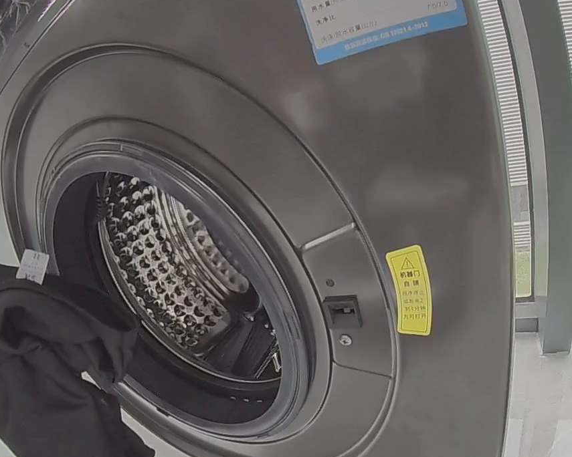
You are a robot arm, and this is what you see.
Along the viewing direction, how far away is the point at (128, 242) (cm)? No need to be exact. About 47 cm.
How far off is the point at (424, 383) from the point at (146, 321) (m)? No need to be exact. About 0.39 m.
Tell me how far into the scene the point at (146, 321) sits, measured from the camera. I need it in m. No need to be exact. About 0.46 m.
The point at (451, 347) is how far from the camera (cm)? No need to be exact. About 18 cm.
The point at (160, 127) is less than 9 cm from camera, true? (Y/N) N.
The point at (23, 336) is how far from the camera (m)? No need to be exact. About 0.20 m.
